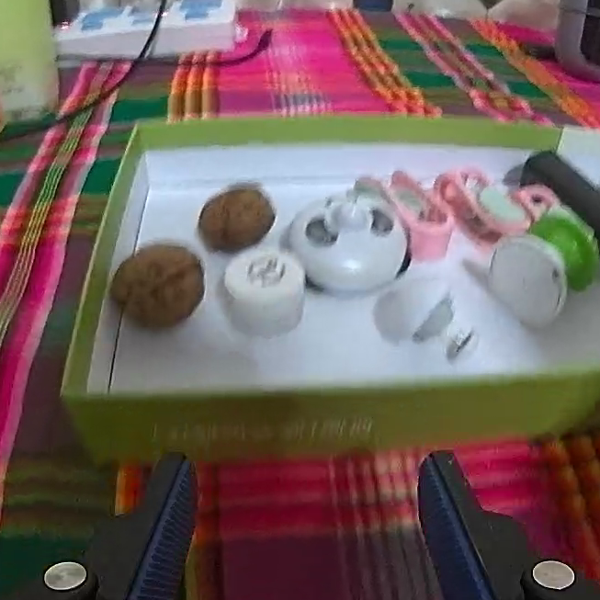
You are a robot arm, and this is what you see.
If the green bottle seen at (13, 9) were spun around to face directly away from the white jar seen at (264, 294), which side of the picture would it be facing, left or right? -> left
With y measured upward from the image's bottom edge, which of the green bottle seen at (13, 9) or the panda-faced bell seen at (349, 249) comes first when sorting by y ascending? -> the panda-faced bell
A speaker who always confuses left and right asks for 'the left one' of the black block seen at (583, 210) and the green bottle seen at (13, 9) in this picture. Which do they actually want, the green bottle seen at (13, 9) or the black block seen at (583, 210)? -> the black block
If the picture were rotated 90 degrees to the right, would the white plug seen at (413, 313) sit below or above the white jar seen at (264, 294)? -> below
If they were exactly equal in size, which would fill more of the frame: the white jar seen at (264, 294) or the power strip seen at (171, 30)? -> the white jar
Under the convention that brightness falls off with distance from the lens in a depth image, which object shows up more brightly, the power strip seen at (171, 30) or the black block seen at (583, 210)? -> the black block
